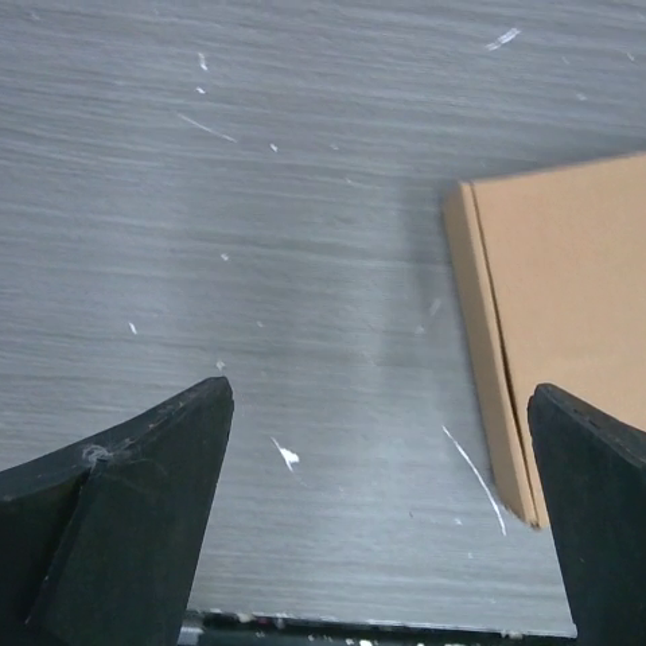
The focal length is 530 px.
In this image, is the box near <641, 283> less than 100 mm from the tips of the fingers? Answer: No.
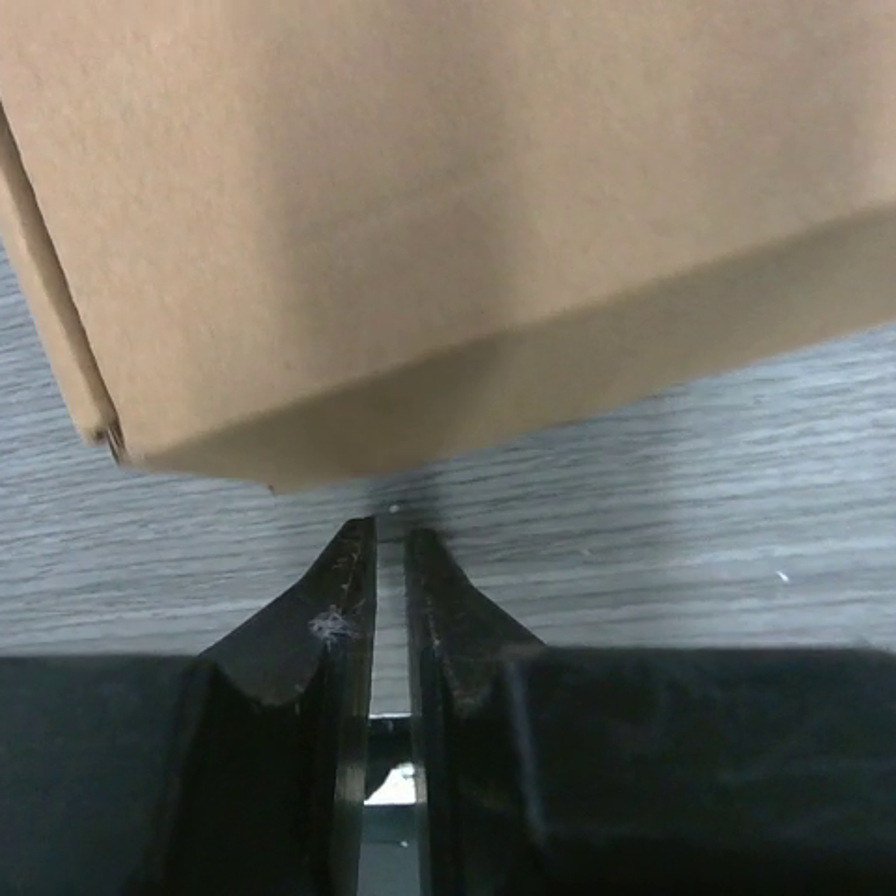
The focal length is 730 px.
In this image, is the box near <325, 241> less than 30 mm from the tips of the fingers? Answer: No.
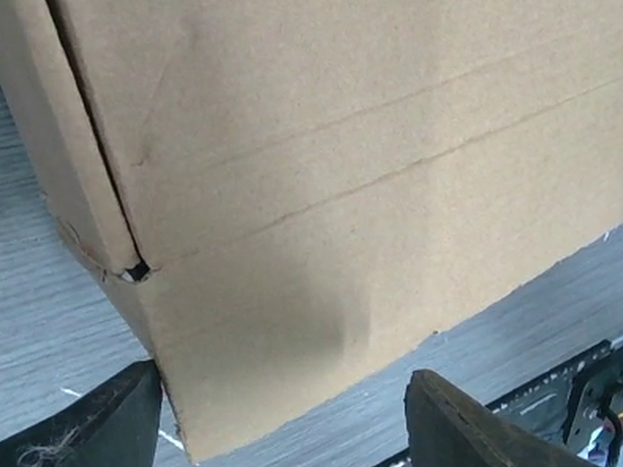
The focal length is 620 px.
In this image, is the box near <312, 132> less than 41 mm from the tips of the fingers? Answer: No.
